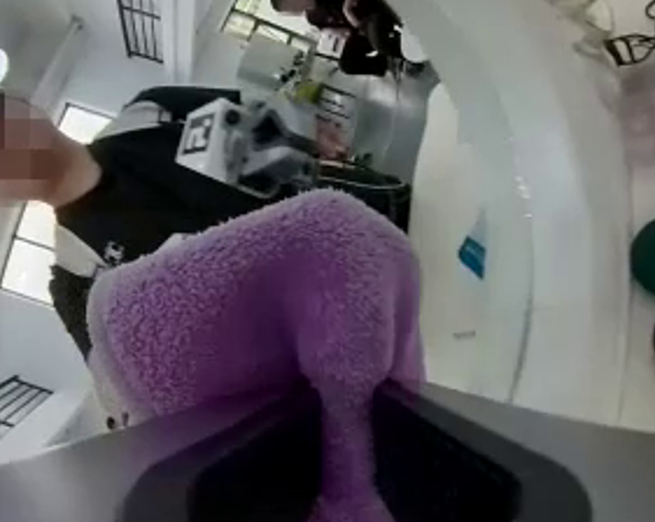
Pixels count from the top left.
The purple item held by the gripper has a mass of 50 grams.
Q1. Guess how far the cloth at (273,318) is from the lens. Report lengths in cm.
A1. 10.4 cm

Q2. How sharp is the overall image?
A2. Somewhat blurry

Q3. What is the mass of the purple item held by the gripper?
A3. The purple item has a mass of 50 grams.

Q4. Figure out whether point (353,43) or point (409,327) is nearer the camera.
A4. point (409,327)

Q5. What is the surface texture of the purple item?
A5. Fluffy and fuzzy

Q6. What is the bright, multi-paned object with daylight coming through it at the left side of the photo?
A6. A window

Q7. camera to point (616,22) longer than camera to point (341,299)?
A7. yes

